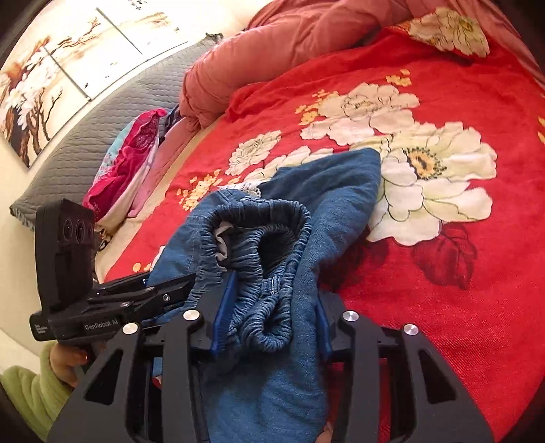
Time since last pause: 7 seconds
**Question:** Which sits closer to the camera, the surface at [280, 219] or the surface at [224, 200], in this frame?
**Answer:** the surface at [280, 219]

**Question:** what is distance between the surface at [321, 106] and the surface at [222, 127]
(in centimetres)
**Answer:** 33.4 cm

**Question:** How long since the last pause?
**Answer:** 7 seconds

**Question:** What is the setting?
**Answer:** It looks like a bedroom, with a bed covered in floral bedding.

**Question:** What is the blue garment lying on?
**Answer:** Bed

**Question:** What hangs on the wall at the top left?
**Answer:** Picture

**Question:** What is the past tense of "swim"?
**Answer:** Swam

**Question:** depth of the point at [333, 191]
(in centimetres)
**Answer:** 13.8 cm

